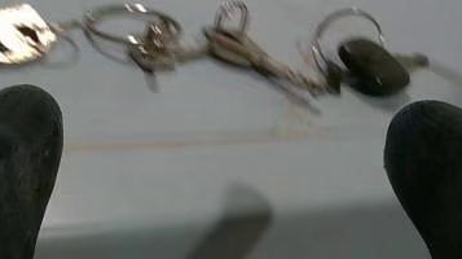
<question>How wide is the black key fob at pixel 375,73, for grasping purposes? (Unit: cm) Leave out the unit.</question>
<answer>3.2</answer>
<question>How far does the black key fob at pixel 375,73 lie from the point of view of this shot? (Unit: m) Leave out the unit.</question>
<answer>0.236</answer>
